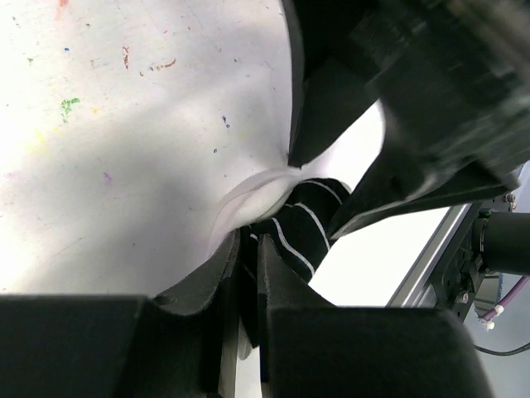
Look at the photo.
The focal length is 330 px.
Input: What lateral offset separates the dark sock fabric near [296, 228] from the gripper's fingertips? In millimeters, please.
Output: Right: 21 millimeters.
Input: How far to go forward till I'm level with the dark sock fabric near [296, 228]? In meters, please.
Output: 0.005 meters.
